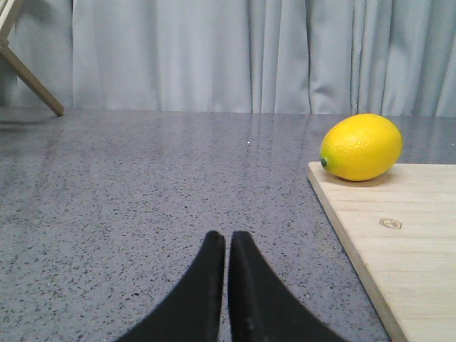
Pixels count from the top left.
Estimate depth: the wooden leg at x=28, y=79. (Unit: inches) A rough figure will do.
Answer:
22 inches
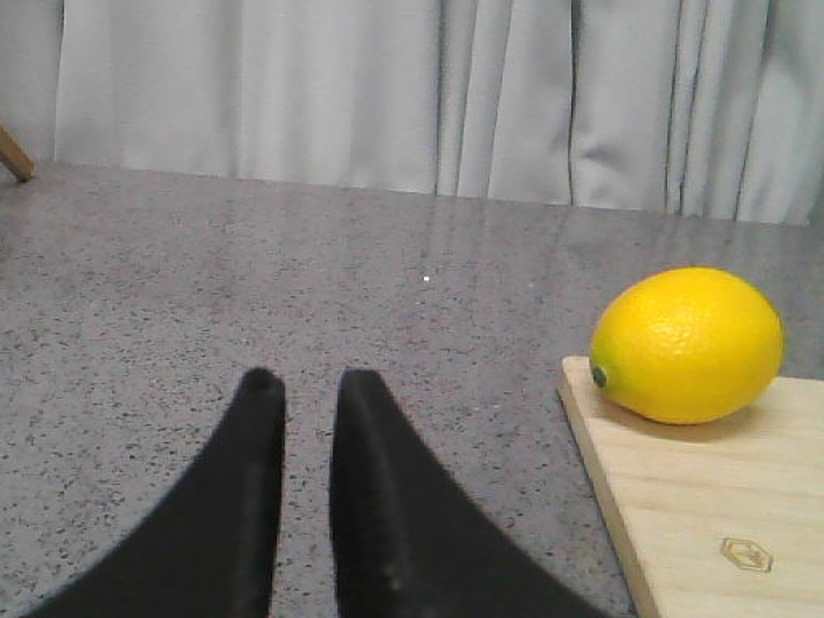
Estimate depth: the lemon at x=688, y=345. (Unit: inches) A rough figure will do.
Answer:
13 inches
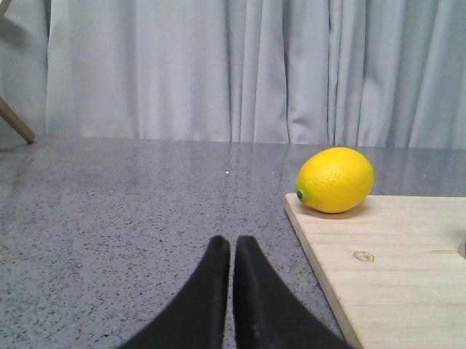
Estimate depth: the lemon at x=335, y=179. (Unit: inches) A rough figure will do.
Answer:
14 inches
